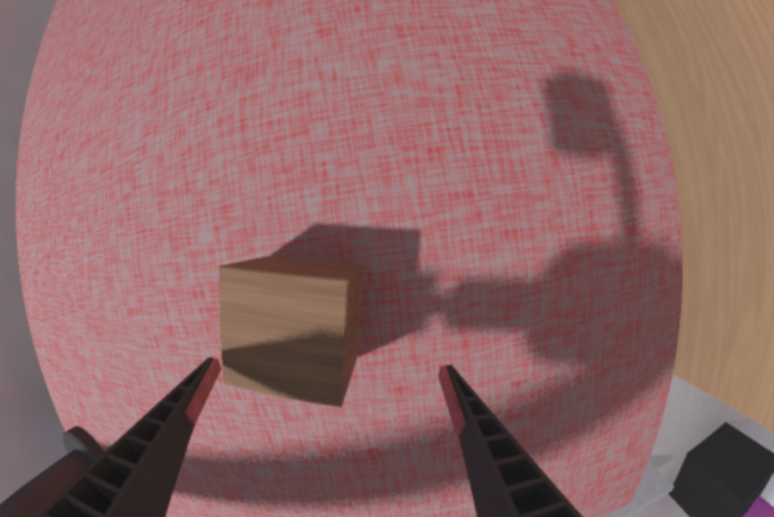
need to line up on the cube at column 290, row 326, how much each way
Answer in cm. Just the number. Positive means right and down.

[-1.3, -1.9]

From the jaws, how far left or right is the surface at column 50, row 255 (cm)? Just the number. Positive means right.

-29.1

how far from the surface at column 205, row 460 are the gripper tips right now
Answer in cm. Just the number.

18.0

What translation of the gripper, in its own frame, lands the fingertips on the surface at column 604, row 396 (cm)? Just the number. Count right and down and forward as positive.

[18.1, 6.4, 0.9]

